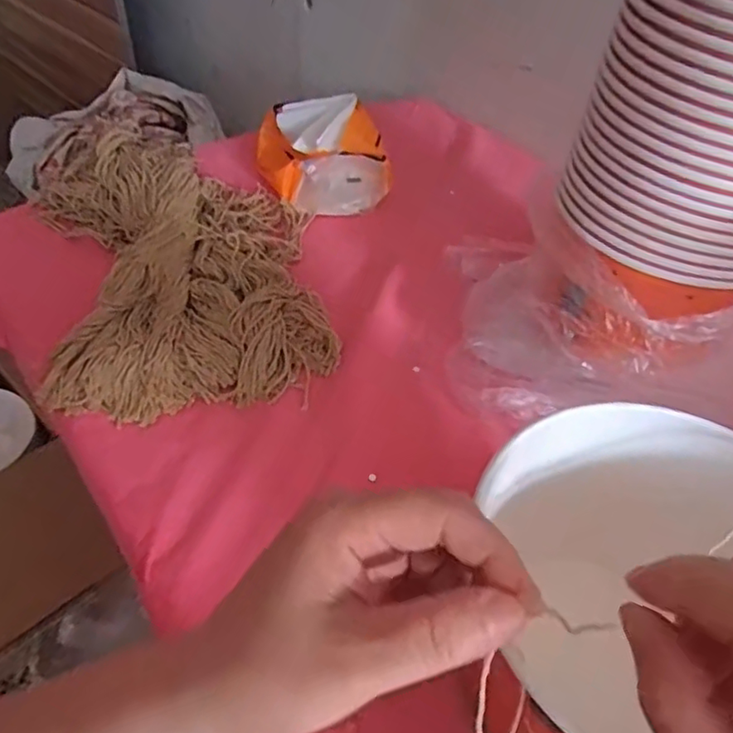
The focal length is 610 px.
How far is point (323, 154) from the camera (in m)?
0.591
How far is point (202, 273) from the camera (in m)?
0.504
